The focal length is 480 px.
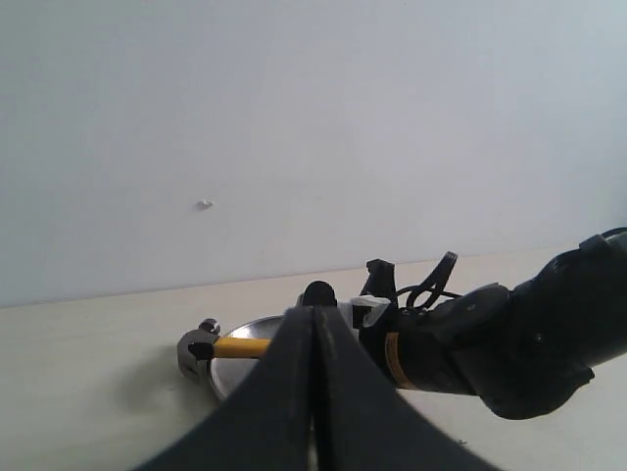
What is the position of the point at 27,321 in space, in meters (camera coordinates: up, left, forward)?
(-0.129, 0.341, 0.586)

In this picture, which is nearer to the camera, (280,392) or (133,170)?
(280,392)

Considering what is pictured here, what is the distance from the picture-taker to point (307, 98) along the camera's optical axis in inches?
26.79

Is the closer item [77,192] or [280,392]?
[280,392]

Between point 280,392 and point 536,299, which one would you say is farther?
point 536,299

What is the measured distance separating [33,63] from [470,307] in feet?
1.72

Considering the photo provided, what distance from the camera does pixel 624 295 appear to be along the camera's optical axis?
245 mm

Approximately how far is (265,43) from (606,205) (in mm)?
800

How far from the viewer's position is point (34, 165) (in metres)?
0.58

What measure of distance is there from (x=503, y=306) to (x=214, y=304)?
0.45m

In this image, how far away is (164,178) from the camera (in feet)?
2.10

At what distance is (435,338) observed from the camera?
32.0 centimetres

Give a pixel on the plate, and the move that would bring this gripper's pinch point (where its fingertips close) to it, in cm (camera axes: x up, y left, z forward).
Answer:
(229,371), offset (-13.0, 8.6, 37.9)

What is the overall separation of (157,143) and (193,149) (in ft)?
0.15

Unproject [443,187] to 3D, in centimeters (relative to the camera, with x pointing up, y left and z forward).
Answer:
(4.4, -22.6, 83.0)

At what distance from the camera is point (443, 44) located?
2.417 ft

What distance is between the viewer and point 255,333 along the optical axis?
569mm

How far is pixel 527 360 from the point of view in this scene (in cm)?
27.5
